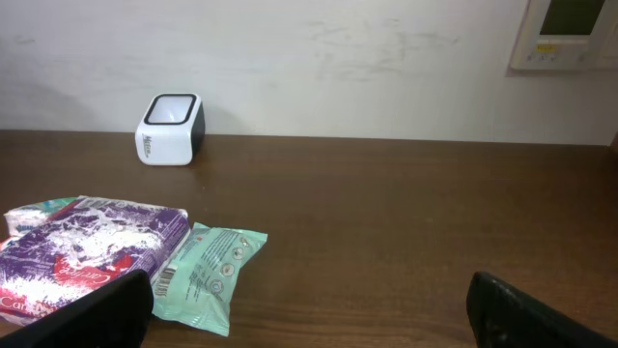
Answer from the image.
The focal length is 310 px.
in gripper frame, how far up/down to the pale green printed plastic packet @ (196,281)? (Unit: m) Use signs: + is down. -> 0.119
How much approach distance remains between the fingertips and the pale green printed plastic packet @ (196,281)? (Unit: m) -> 0.126
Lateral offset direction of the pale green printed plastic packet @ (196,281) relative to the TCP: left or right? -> left
